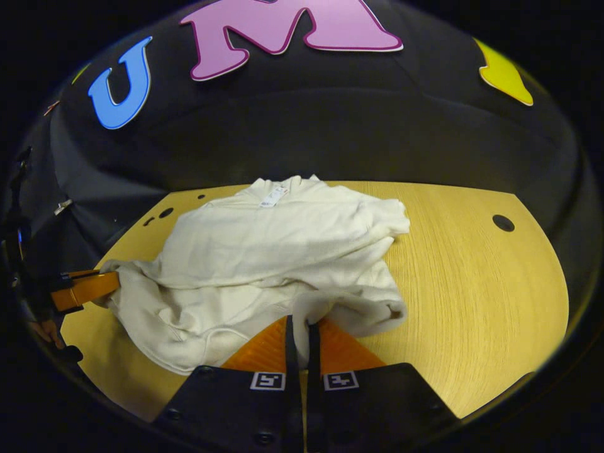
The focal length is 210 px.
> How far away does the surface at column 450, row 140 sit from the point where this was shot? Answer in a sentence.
Looking through the camera, the surface at column 450, row 140 is about 29.0 cm away.
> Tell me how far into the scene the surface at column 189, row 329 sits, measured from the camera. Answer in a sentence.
The surface at column 189, row 329 appears at a camera distance of 16.5 cm.
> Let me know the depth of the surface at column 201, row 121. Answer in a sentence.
Seen from the camera, the surface at column 201, row 121 lies at a depth of 34.4 cm.
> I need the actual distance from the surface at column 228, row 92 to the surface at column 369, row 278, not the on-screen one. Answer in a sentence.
The actual distance between the surface at column 228, row 92 and the surface at column 369, row 278 is close to 41.2 cm.
